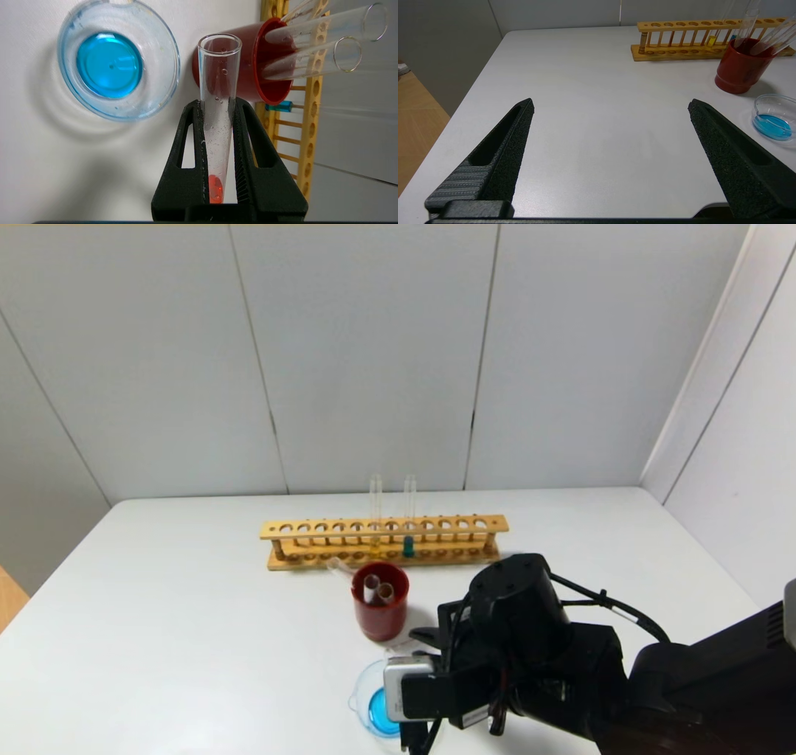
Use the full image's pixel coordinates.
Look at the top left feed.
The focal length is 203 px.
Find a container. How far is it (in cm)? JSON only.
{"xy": [118, 58], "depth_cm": 17.8}
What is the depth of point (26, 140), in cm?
14.2
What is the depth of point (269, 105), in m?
0.327
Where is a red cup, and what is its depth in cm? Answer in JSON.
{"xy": [249, 75], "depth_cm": 17.5}
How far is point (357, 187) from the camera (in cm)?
41.5
